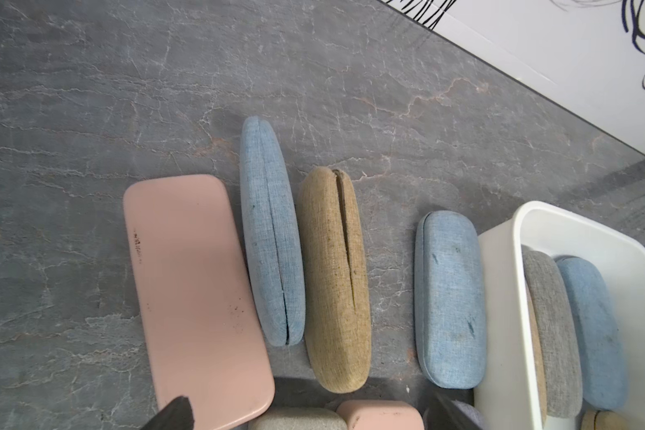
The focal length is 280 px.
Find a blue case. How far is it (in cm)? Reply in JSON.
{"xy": [450, 323], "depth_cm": 25.1}
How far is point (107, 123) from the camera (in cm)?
22.0
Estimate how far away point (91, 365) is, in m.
0.18
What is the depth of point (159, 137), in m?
0.23
